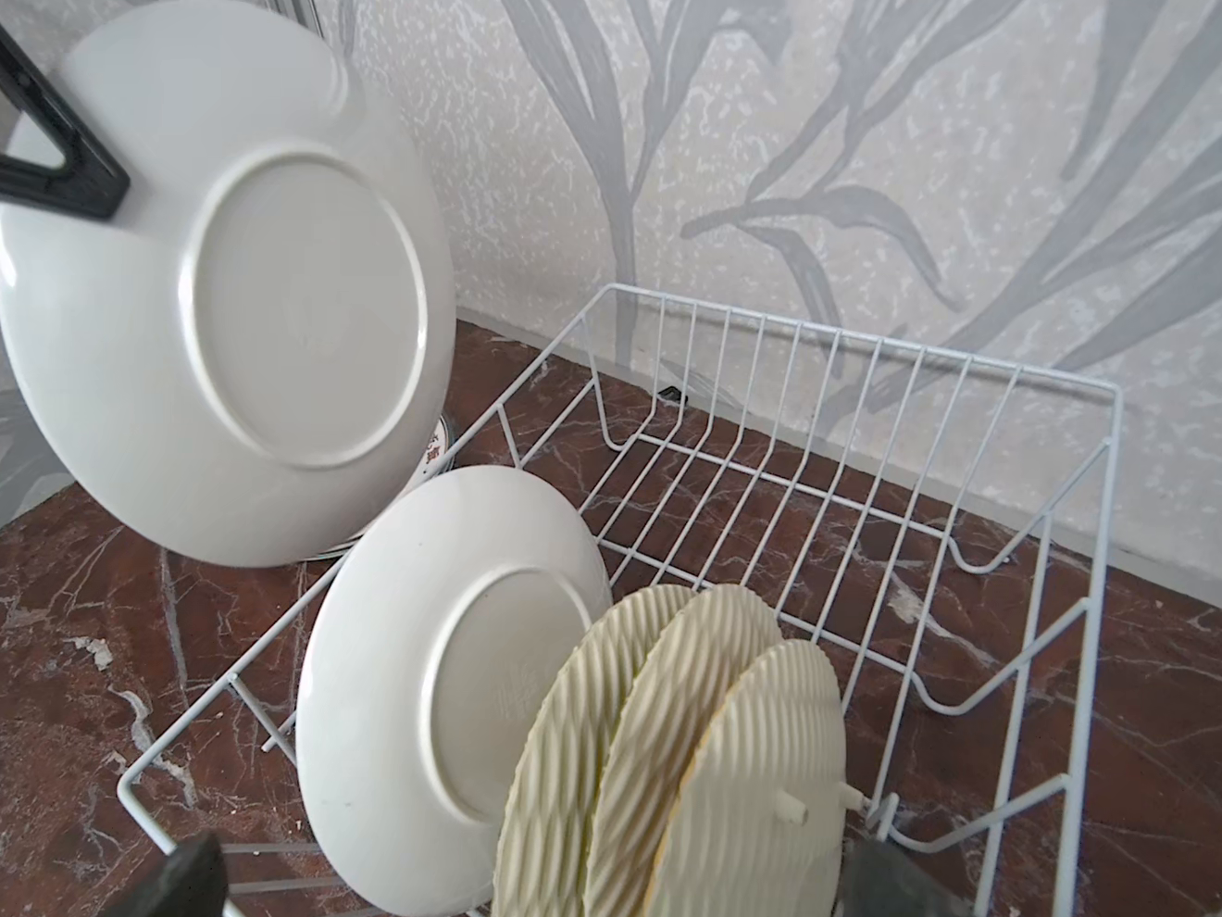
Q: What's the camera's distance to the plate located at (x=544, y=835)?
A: About 20.7 centimeters.
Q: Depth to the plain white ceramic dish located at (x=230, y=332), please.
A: About 19.9 centimeters.
